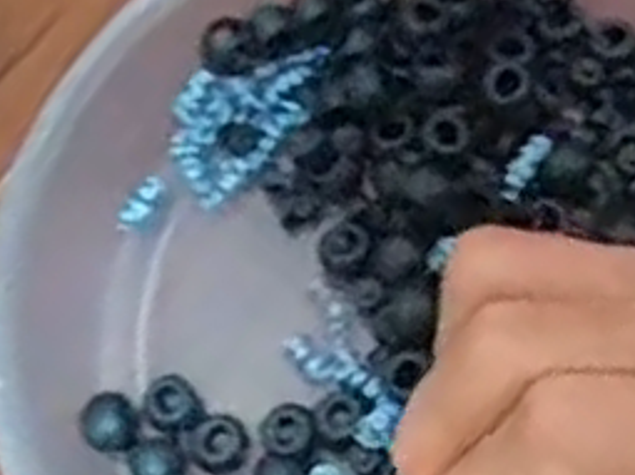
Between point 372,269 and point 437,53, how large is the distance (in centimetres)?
6.2

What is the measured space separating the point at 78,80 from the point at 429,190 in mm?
98

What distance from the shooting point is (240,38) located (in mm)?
399

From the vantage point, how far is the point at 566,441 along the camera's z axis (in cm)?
22.5

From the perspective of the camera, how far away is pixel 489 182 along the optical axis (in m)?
0.380

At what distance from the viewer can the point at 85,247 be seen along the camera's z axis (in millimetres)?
387

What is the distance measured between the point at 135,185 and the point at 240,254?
0.035m

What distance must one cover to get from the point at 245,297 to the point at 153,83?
0.064m

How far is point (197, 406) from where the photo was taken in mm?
376

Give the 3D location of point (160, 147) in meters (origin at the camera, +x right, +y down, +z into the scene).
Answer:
(-0.044, -0.025, 0.402)

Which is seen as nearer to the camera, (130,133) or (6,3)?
(130,133)

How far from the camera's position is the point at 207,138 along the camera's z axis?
1.321 ft

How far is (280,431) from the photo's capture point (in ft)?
1.192

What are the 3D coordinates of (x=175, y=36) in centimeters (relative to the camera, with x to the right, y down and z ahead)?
(-3.9, -5.5, 39.3)

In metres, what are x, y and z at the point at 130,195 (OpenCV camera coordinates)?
(-0.052, -0.012, 0.398)

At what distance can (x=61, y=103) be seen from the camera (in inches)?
14.91

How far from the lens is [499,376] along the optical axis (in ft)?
0.773

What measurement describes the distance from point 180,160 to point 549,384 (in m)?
0.194

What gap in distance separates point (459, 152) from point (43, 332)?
11.8cm
